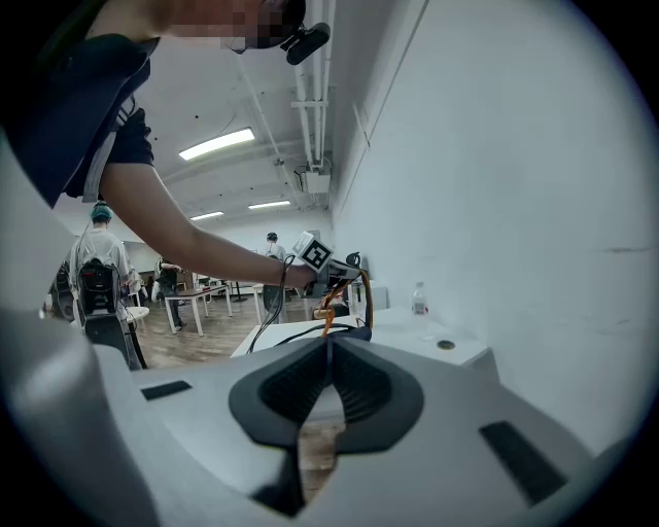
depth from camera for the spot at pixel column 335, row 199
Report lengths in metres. About 3.587 metres.
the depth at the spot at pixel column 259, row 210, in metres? About 4.767 metres.
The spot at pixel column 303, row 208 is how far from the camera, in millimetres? About 4888 millimetres.
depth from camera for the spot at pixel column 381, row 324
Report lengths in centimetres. About 69.9 centimetres.
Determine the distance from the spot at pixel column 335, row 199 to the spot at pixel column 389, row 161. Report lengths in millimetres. About 2830 millimetres.
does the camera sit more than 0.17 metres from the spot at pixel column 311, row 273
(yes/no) Yes.
